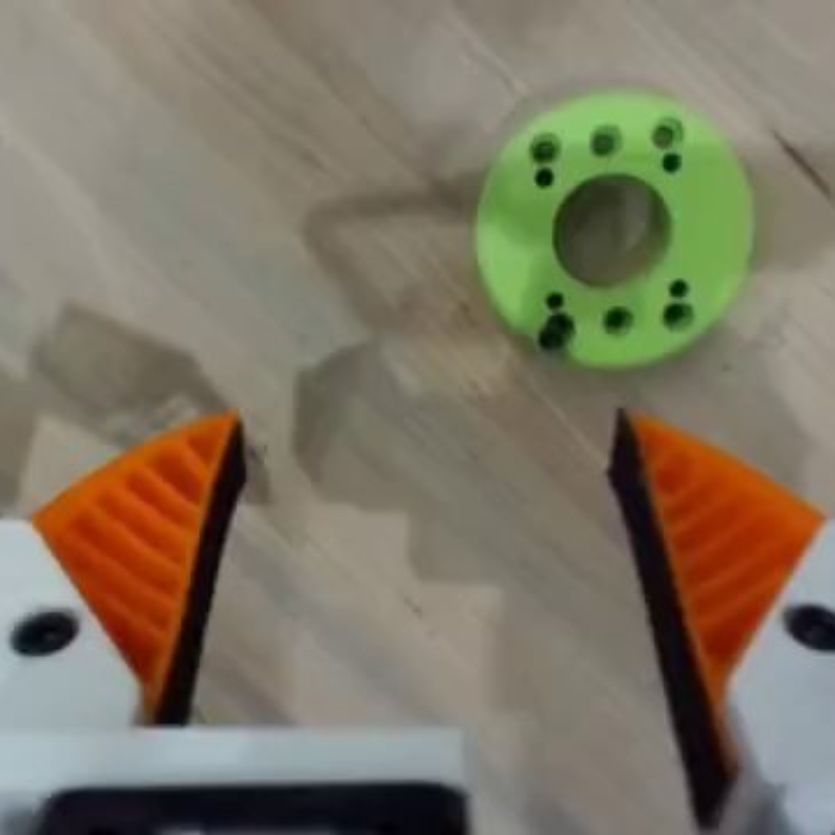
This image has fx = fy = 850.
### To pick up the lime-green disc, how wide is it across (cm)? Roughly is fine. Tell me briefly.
9 centimeters

